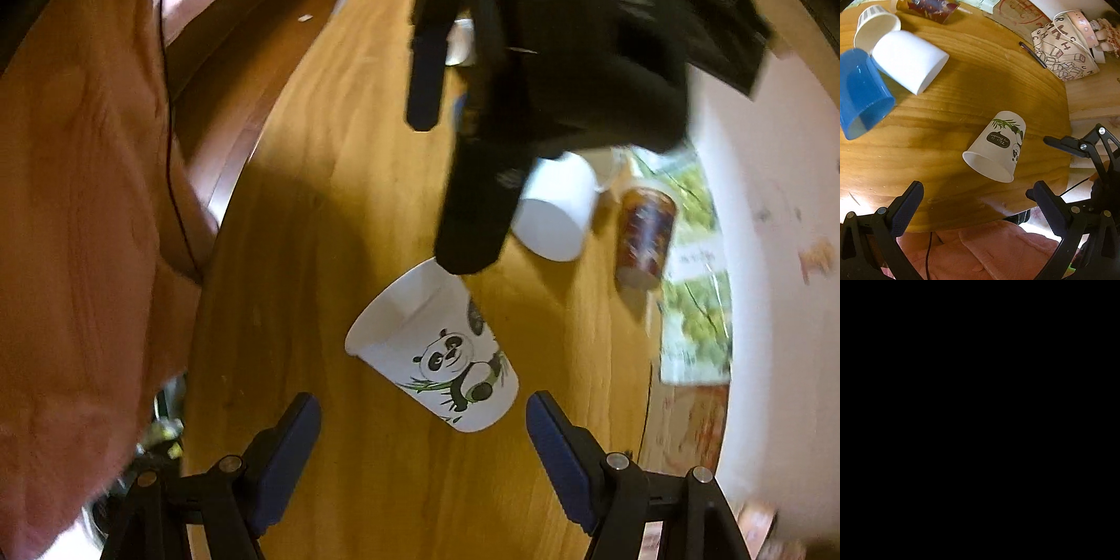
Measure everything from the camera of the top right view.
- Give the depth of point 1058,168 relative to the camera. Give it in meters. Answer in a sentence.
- Relative to the camera, point 1058,168 sits at a depth of 0.337 m.
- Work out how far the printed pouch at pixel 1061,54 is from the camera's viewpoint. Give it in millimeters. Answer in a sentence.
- The z-distance from the camera to the printed pouch at pixel 1061,54 is 257 mm.
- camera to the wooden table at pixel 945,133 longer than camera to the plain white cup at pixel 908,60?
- Yes
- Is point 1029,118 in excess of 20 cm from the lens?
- Yes
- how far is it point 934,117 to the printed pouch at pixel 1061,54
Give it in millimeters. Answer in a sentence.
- As the crow flies, point 934,117 to the printed pouch at pixel 1061,54 is 364 mm.
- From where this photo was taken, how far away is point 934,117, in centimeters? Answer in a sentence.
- Point 934,117 is at a depth of 17.0 cm.
